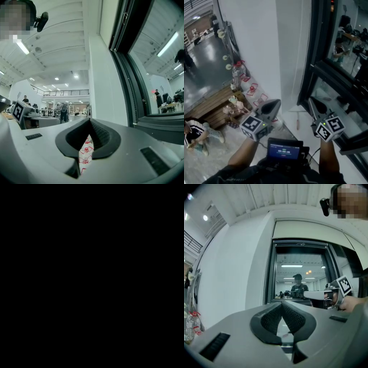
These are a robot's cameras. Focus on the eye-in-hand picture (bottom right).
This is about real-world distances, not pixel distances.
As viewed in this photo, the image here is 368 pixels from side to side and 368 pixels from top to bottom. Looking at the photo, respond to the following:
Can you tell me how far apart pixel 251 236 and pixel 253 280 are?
0.404m

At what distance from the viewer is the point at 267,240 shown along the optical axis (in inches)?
21.52

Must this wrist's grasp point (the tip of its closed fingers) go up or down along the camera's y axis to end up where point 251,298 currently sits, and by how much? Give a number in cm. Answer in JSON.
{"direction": "down", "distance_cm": 8.6}

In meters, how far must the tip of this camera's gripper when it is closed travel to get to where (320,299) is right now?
0.135

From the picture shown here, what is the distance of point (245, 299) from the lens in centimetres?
26.7

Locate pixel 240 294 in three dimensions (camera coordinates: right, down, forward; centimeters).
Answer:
(-20.1, 10.4, 27.4)

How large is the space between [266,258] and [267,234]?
293 millimetres

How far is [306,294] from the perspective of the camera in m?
0.170

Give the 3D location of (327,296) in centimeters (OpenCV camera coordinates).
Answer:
(16.7, 6.9, 12.9)

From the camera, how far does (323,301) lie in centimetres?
15.8

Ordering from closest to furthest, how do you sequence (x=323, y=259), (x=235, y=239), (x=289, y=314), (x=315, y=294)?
(x=289, y=314) → (x=315, y=294) → (x=235, y=239) → (x=323, y=259)

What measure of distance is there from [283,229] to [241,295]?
96.8cm

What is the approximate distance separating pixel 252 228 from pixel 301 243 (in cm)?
64.5

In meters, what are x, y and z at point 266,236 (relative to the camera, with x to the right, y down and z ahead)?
(-0.110, -0.441, 0.529)

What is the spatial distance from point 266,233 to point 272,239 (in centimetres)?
19.1

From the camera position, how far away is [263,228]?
432 mm

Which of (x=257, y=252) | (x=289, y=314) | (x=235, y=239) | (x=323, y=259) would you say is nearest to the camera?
(x=289, y=314)

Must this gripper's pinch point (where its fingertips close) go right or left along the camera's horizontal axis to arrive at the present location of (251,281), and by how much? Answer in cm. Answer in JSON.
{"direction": "left", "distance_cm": 17.1}

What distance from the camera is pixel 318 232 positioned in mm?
569

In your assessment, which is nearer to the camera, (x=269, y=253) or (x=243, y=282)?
(x=243, y=282)

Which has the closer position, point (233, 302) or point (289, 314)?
point (289, 314)

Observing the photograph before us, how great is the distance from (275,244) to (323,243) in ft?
2.245

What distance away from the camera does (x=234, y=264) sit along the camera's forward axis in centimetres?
35.0

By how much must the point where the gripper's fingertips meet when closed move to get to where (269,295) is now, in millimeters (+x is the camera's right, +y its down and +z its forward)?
(-88, 137, 407)

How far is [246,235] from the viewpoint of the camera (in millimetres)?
447

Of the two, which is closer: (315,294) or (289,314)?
(289,314)

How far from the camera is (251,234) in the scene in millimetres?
435
